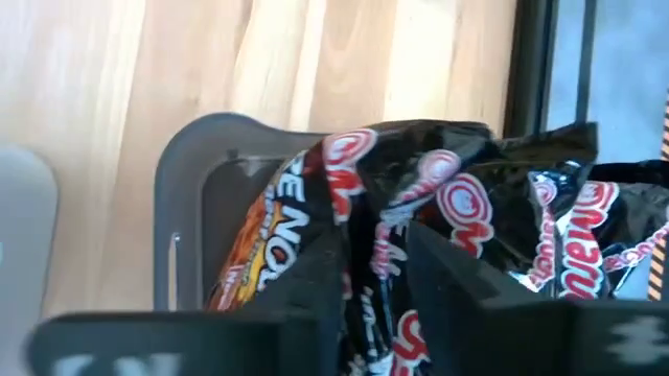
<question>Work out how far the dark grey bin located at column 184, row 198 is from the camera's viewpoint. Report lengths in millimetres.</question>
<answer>171 millimetres.</answer>
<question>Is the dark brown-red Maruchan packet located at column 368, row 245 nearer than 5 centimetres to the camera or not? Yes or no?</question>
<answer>No.</answer>
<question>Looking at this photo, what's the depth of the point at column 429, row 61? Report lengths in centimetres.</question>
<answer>21.8 centimetres.</answer>
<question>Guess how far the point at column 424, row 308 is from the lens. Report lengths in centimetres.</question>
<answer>8.4 centimetres.</answer>
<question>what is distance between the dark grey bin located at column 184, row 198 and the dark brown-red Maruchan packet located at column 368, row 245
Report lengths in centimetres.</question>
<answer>11.0 centimetres.</answer>
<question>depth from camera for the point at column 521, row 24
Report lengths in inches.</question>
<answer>9.4 inches.</answer>
